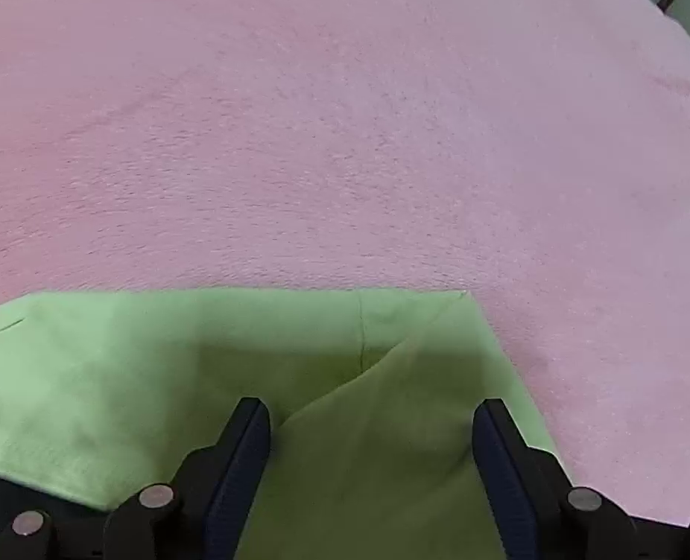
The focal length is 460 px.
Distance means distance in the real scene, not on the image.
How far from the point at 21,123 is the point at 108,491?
133 millimetres

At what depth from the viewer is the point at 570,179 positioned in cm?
16.9

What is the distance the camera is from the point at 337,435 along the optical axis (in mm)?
115

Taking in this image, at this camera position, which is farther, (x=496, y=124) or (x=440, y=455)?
(x=496, y=124)

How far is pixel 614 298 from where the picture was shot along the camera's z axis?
0.496 feet

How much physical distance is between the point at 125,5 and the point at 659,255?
262 mm

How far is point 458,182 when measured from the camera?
15.7cm

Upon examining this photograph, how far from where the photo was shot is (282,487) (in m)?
0.11

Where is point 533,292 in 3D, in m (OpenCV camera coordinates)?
(0.063, 0.004, 0.146)

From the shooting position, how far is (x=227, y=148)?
0.475 ft

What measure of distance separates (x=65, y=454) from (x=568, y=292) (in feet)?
0.54

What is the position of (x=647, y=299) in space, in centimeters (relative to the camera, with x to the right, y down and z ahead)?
(12.1, 0.7, 15.5)

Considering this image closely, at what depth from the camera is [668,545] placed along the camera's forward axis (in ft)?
0.20

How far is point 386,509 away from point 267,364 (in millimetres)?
50

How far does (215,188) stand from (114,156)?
0.127ft

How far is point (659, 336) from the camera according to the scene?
0.489 ft

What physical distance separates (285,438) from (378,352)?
0.04m

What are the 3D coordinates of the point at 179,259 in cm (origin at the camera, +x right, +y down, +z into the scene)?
(-4.8, -0.6, 12.8)

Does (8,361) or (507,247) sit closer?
(8,361)

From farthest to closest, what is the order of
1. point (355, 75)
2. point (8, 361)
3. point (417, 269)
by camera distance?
point (355, 75)
point (417, 269)
point (8, 361)

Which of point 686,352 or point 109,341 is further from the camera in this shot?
point 686,352

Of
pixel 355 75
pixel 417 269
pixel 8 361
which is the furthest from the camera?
pixel 355 75

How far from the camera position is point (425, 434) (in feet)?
0.39
